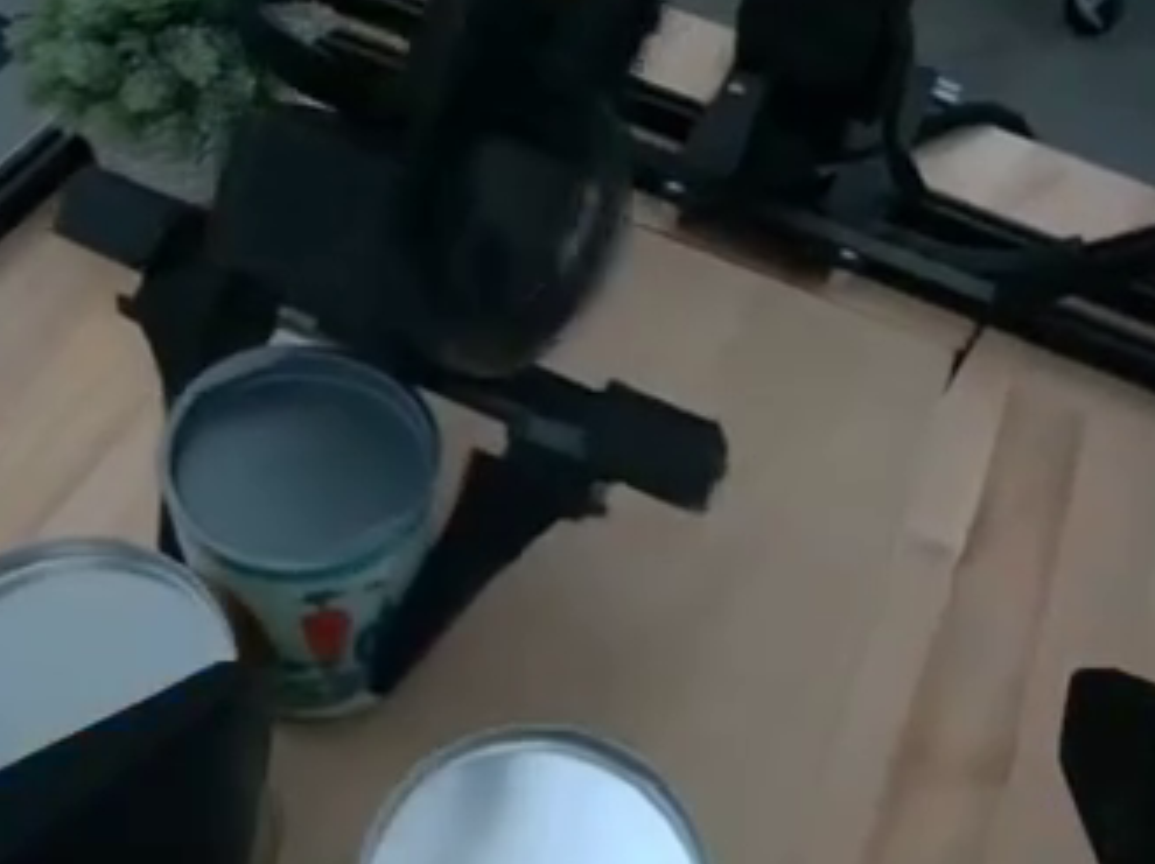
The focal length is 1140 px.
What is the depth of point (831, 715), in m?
0.348
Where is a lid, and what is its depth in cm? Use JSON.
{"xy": [75, 624], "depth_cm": 23.3}
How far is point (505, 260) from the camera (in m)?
0.230
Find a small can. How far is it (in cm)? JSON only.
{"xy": [302, 435], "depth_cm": 28.0}
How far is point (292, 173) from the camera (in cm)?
22.4
